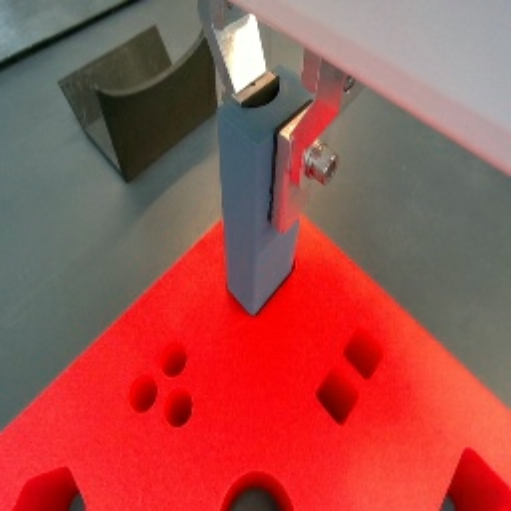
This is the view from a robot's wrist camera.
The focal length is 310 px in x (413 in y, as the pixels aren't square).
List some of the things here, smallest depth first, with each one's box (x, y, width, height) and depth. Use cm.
1. red board with holes: [0, 222, 511, 289], 18.6 cm
2. dark curved cradle block: [60, 26, 156, 156], 26.2 cm

